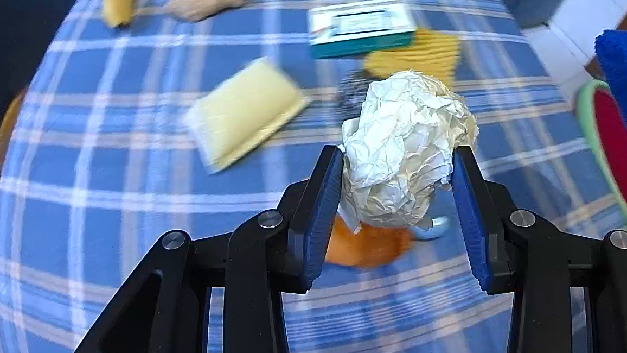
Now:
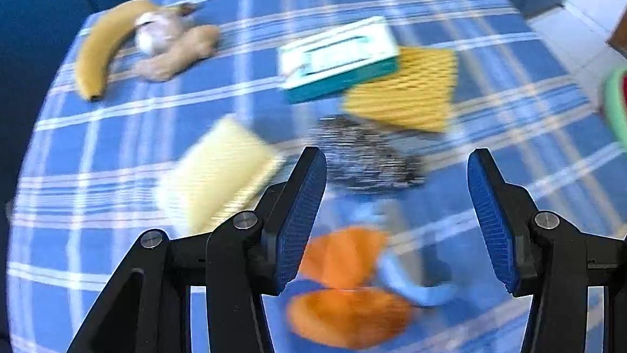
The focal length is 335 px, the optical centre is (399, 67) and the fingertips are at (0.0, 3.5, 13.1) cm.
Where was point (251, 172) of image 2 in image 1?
[280, 110]
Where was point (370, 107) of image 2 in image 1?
[386, 70]
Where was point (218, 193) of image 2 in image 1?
[248, 125]
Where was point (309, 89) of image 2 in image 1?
[333, 47]
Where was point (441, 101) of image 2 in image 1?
[444, 76]
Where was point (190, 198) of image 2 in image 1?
[219, 126]
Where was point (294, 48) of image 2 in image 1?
[324, 11]
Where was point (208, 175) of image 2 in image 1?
[238, 108]
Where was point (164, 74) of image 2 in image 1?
[196, 15]
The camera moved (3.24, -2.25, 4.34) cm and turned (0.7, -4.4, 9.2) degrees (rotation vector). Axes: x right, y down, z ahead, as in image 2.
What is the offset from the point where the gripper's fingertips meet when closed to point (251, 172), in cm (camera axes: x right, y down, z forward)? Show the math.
In image 1: (280, 110)
Lens distortion: too large to triangulate
Estimated depth ~ 19.0 cm
Right of the camera ~ -9.3 cm
Down from the camera ~ 6.6 cm
From the fingertips = (right, down, depth) - fingertips = (-9.3, 6.6, 19.0) - (0.0, 3.5, 13.1) = (-9.3, 3.1, 5.9) cm
Between the fingers? no
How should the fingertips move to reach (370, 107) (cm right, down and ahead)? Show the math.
In image 1: (386, 70)
Lens distortion: small
Corrected for the turn = (386, 70) rotated by (-0.7, 4.4, -9.2) degrees = (413, 74)
Disparity in x = 413 - 370 = 43 px
Pixels from centre = 413 - 399 = 14 px
Depth = (focal length * move right - pixels from centre * move ahead) / disparity = (335 * 3.24 - 14 * 4.34) / 43 = (1085.4 - 60.76) / 43 = 1024.64 / 43 = 23.8 cm
Right of the camera = (x - centre x) * depth / focal length = (370 - 399) * 23.8 / 335 = -2.1 cm
Down from the camera = (y - centre y) * depth / focal length = (107 - 67) * 23.8 / 335 = 2.8 cm
From the fingertips = (right, down, depth) - fingertips = (-2.1, 2.8, 23.8) - (0.0, 3.5, 13.1) = (-2.1, -0.7, 10.7) cm
Between the fingers? no
